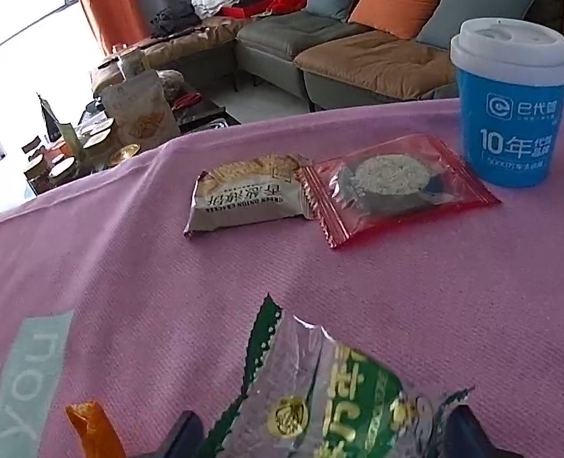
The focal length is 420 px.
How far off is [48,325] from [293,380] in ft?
0.517

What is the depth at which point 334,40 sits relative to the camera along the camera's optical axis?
158.6 cm

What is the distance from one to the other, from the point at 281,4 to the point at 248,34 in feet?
1.350

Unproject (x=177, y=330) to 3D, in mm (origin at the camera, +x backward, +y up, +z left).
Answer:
(-166, -41, 44)

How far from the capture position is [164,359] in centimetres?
15.7

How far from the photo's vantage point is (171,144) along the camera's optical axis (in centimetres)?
27.9

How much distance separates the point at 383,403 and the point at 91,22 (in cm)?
380.4

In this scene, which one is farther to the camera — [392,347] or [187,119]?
[187,119]

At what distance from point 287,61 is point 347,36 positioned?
270mm

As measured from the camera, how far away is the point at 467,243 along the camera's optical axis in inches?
6.52

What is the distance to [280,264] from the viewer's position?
0.180m

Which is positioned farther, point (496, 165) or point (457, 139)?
point (457, 139)

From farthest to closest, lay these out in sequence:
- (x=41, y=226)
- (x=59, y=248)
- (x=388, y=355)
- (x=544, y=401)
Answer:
(x=41, y=226) > (x=59, y=248) > (x=388, y=355) > (x=544, y=401)

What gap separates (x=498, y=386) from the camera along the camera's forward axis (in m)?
0.115

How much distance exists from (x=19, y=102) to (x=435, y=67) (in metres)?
4.048

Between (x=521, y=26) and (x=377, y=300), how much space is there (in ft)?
0.507

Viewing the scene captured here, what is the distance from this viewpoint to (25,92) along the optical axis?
3539 millimetres

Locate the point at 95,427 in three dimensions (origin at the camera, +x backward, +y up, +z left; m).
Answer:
(-0.115, -0.061, 0.063)

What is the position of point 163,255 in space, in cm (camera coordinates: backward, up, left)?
(-20.4, -1.2, 6.0)

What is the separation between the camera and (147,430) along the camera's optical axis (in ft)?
0.441

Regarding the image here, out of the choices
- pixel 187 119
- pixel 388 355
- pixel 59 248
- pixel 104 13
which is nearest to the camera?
pixel 388 355

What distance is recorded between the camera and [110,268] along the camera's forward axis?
0.689 feet

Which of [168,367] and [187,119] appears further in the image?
[187,119]
